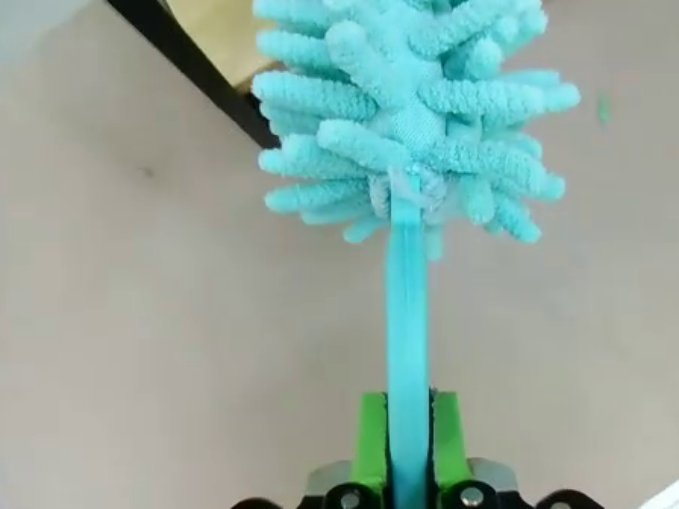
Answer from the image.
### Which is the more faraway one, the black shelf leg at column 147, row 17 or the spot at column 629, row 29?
spot at column 629, row 29

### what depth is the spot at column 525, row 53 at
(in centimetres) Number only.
38.0

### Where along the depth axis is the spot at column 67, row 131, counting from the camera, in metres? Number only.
0.407

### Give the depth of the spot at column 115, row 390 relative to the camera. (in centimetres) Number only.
40.8

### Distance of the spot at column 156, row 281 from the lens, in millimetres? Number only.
404

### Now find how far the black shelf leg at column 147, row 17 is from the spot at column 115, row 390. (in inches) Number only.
13.4

